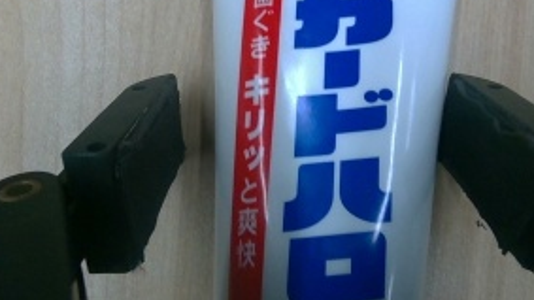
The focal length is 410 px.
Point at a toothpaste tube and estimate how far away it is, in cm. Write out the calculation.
Pixel: (336, 117)
Edge pixels: (217, 114), (438, 114)
Span in the image = 438 − 217 = 221 px
Actual span ≈ 4.6 cm
Depth = focal length × actual span ÷ span in the image = 410 × 4.6 ÷ 221 = 8.5 cm
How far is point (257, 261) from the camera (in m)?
0.087
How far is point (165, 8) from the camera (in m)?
0.104
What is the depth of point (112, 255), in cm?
6.9
